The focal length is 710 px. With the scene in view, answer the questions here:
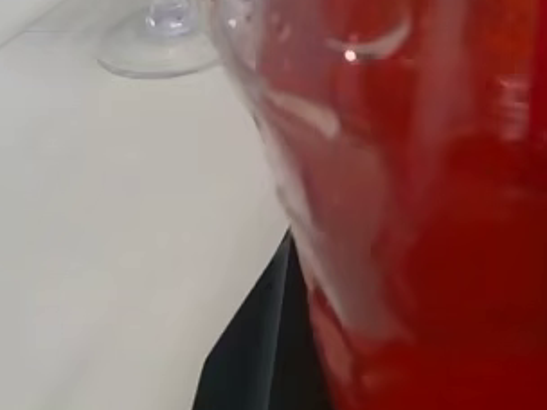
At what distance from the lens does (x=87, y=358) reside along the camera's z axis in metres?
0.188

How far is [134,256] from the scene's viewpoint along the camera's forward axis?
0.213 meters

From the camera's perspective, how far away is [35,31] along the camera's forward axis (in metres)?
0.334

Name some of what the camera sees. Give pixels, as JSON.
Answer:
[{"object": "bright red translucent drink", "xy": [515, 310]}]

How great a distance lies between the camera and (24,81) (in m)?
0.301

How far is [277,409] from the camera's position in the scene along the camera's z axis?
0.062 metres

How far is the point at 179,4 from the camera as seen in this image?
300mm

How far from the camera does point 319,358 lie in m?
0.067

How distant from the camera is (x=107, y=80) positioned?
293 millimetres
